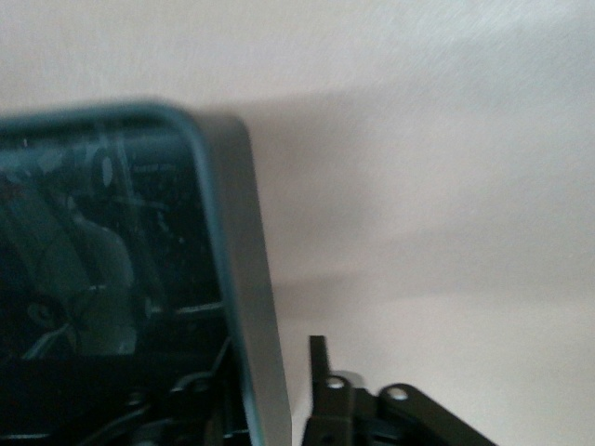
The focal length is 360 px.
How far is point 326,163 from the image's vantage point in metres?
0.186

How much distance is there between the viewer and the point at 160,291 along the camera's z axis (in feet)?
0.673

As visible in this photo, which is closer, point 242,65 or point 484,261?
point 242,65

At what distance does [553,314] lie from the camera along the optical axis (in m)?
0.210

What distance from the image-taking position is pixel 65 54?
17.3 centimetres

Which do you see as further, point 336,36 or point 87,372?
point 87,372

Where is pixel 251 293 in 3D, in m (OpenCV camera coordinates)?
(-0.019, 0.027, 0.144)

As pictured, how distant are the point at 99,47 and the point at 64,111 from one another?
3.5 cm

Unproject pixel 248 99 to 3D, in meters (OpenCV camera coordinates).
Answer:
(-0.025, -0.062, 0.177)

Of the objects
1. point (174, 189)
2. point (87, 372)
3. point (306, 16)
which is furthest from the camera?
point (87, 372)

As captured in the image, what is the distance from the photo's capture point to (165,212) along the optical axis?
189 millimetres

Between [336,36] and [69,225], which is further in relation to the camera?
[69,225]

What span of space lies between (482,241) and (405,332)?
71mm

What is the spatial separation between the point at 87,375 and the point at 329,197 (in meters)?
0.185

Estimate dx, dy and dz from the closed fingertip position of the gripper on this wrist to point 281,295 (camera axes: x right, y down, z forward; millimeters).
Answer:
(0, -17, 51)

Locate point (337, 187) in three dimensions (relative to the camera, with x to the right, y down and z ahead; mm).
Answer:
(20, -20, 190)

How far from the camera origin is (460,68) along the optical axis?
0.546 feet

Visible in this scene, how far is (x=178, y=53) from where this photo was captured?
0.171 metres

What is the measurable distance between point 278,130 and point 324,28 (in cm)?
5.1

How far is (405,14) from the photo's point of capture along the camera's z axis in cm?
16.0

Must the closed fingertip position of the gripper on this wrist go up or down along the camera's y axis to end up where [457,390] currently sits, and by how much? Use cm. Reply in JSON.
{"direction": "down", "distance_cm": 4.9}

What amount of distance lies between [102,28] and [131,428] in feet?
0.560

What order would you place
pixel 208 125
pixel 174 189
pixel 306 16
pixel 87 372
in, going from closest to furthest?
pixel 208 125 → pixel 306 16 → pixel 174 189 → pixel 87 372

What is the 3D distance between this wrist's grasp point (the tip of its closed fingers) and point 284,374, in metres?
0.077

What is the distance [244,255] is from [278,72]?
0.302ft

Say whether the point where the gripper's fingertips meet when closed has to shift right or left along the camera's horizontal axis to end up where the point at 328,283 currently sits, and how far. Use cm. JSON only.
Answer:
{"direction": "right", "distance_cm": 2.8}

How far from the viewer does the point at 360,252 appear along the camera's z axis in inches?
7.98
